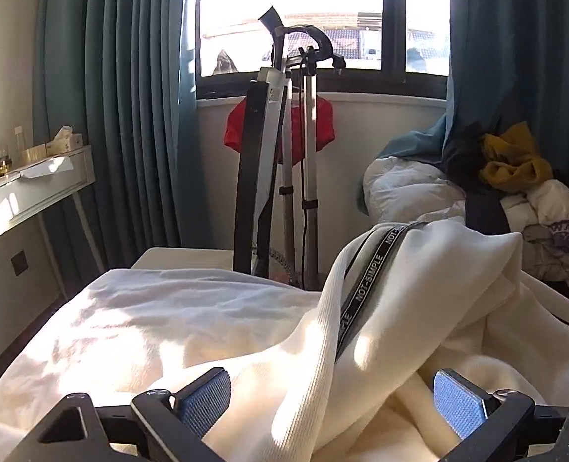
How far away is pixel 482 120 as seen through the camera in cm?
112.1

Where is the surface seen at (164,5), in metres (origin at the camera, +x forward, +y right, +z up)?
(1.231, -0.504, 0.913)

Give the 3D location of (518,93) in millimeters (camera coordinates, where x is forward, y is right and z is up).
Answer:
(1104, 828, 546)

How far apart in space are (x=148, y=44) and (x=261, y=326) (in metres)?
1.394

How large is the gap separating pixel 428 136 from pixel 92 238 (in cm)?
143.9

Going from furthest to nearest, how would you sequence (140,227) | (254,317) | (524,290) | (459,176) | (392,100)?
(140,227), (392,100), (459,176), (254,317), (524,290)

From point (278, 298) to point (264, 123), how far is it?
396 mm

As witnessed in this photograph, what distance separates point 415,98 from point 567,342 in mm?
1211

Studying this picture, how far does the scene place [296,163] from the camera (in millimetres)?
1345

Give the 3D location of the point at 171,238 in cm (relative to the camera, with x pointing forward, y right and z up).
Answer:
(158.8, -50.2, -2.3)

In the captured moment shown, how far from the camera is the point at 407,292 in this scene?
0.804ft

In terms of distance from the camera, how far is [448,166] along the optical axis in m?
1.005

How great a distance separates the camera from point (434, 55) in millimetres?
1330

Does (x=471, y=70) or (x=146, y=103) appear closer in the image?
(x=471, y=70)

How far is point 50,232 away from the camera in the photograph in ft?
5.274

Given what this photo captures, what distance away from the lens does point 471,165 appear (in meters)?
0.985

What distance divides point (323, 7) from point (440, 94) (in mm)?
610

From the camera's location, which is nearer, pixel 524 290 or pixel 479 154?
pixel 524 290

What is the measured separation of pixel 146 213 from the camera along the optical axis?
1.568m

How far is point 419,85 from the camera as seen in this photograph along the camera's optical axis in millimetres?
1348

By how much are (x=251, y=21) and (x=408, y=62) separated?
681mm

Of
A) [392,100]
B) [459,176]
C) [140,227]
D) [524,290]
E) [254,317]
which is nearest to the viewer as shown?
[524,290]

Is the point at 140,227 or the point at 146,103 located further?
the point at 140,227
